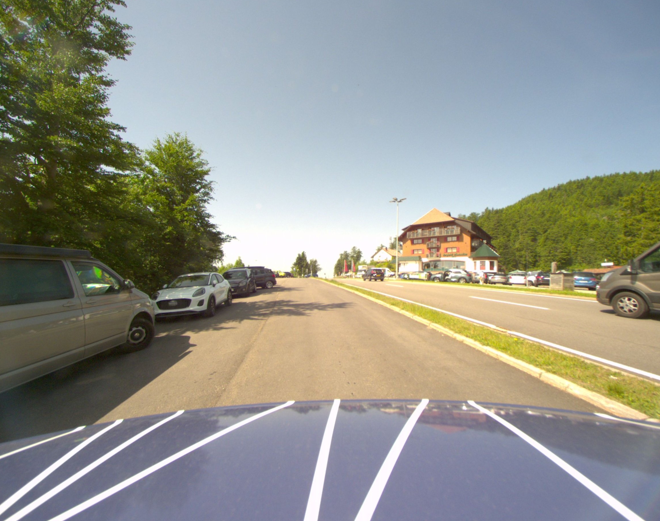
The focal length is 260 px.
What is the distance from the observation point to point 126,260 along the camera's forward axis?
1051 cm

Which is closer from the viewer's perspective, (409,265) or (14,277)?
(14,277)

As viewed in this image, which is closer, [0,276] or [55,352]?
[0,276]

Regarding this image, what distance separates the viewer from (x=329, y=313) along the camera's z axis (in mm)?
9225

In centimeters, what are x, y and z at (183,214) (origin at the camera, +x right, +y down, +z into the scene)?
(-756, -237, 1388)

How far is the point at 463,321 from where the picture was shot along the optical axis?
717 cm

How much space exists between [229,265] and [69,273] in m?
57.5

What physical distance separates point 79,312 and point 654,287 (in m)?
11.7

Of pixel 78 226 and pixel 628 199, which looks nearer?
pixel 78 226

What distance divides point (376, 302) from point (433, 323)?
4464 millimetres

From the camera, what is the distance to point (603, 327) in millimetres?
6122

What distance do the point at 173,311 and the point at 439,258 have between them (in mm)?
70213

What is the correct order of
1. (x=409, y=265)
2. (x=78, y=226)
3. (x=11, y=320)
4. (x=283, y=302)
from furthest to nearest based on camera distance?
(x=409, y=265), (x=283, y=302), (x=78, y=226), (x=11, y=320)

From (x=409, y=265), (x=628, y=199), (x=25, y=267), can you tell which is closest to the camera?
(x=25, y=267)

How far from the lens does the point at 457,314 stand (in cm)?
815

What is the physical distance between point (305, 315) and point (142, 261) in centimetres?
843

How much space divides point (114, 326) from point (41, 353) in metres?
1.26

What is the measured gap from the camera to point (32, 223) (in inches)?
253

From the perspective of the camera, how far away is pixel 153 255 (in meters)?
12.9

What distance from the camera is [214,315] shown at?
31.2ft

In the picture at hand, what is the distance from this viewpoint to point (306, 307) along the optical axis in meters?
10.6

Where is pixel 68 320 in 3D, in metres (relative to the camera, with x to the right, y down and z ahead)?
(-3.75, 0.88, 3.86)

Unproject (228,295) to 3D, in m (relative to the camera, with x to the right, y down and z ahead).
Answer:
(-4.36, 1.52, 11.36)
